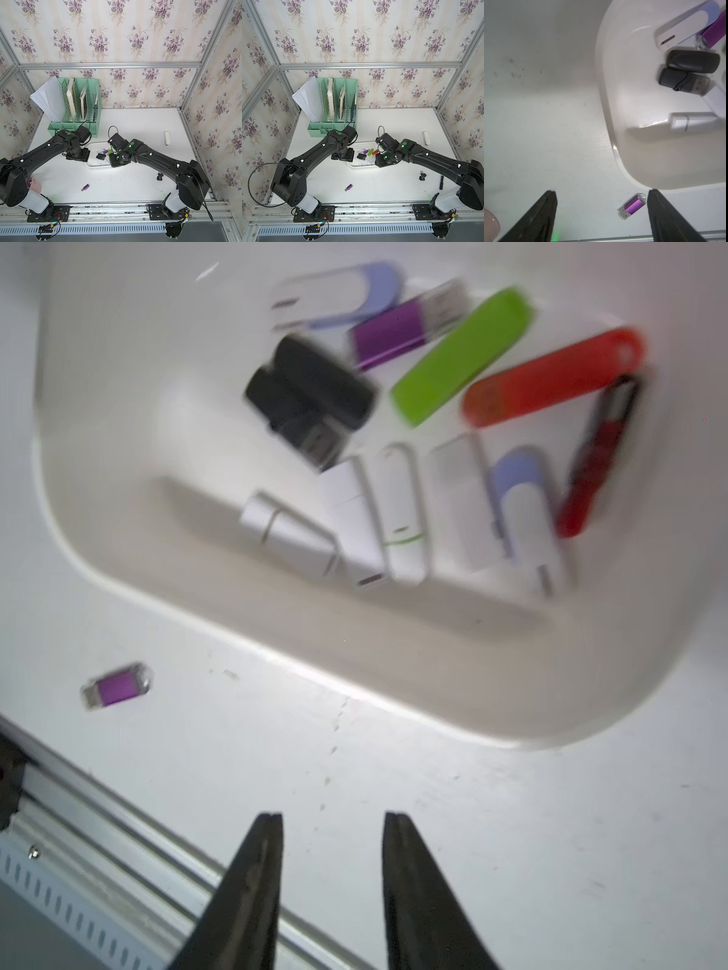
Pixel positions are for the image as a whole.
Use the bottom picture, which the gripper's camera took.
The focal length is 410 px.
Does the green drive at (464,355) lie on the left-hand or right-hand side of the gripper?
Hmm, right.
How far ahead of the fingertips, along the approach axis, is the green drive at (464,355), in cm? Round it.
It's 13cm.
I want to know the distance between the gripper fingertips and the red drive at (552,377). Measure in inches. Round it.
That's about 7in.
